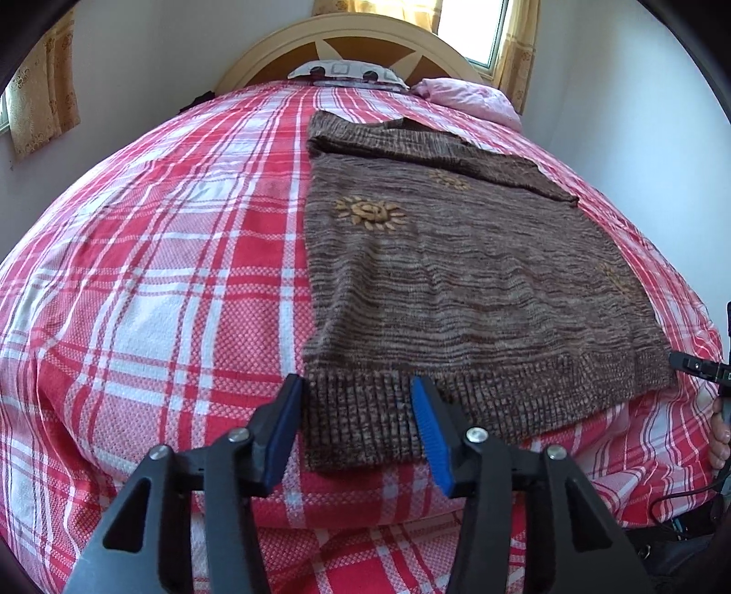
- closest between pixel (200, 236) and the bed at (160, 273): The bed at (160, 273).
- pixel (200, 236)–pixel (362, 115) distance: 51 cm.
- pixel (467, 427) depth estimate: 8 cm.
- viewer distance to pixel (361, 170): 28 cm.
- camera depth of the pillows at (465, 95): 106 cm.
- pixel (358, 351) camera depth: 13 cm.
